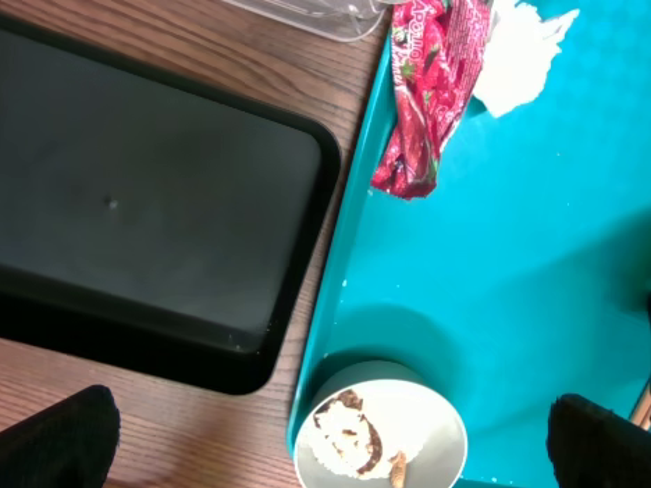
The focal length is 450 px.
How much do the fingers need to go left or right to get in line with the off-white bowl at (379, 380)?
=> 30 millimeters to the right, more or less.
The black tray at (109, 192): how far in front of the fingers, along the direction the hand points?
=> Looks like 211 millimeters.
Please give the horizontal and the vertical move that line up the jaws with the red wrapper.
=> You'd go 59 millimeters to the right and 74 millimeters up.
For the white tissue, what's the left/right correction for the gripper?
=> 106 millimeters to the right, more or less.
left or right of the gripper, the black tray?
=> Left, judging by the image.
how much further forward from fingertips to the white tissue
=> Approximately 208 millimeters.
In the wrist-mounted camera's picture, how far above or below the tool's aim does the white tissue appear?
=> Target offset 61 millimeters up.
How far ahead of your fingertips is the off-white bowl, counting only the way the gripper faces?
=> Roughly 168 millimeters.
